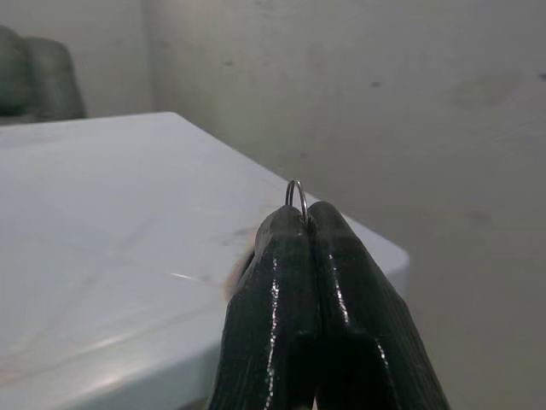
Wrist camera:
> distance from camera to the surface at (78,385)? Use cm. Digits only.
20.2
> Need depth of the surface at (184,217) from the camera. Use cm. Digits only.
40.2
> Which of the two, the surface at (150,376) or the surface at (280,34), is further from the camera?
surface at (280,34)
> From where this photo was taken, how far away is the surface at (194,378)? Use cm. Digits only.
23.6
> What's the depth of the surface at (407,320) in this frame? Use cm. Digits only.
6.1
